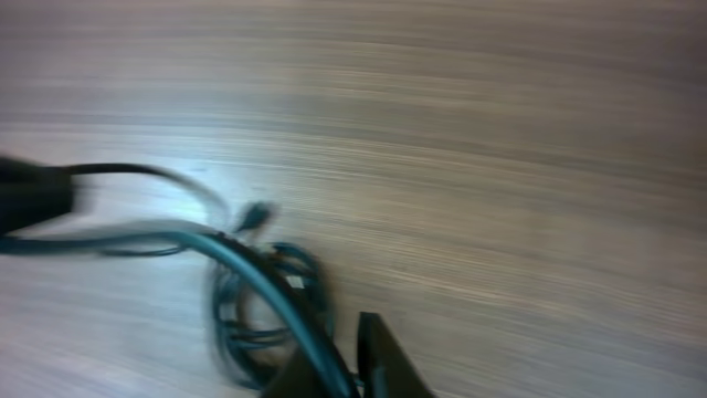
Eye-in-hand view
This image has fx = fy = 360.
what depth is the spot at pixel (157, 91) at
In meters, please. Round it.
0.48 m
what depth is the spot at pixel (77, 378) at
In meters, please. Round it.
0.37 m
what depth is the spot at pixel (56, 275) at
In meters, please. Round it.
0.41 m
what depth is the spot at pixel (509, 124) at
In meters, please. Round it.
0.39 m
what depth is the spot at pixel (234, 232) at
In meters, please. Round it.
0.40 m
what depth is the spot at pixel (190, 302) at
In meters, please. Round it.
0.38 m
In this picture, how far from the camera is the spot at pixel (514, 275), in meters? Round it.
0.34 m
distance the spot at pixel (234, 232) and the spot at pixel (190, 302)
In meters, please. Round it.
0.09 m
